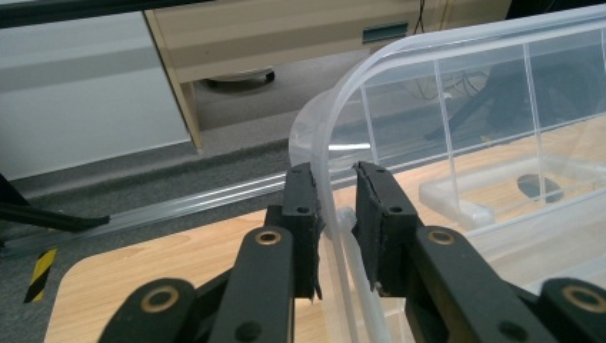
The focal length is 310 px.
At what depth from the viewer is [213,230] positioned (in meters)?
0.252

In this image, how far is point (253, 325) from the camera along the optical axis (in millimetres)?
49
